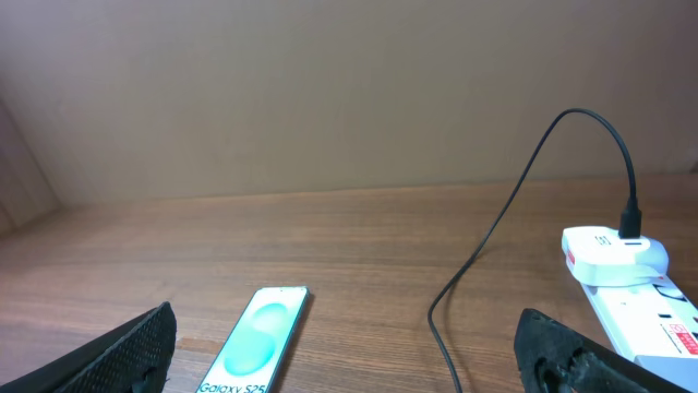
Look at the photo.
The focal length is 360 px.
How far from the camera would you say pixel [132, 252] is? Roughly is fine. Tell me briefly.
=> Close to 60 cm.
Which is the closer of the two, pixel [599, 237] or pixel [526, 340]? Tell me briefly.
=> Pixel [526, 340] is closest.
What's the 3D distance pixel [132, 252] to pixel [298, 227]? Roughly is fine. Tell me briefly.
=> About 29 cm apart.
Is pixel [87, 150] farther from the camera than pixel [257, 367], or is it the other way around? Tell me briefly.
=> Looks like pixel [87, 150].
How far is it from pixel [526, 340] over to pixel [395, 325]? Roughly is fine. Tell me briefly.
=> My estimate is 27 cm.
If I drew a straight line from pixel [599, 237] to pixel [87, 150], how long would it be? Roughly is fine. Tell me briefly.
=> About 98 cm, straight-line.
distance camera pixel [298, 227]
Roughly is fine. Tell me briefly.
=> I'd say 57 cm.
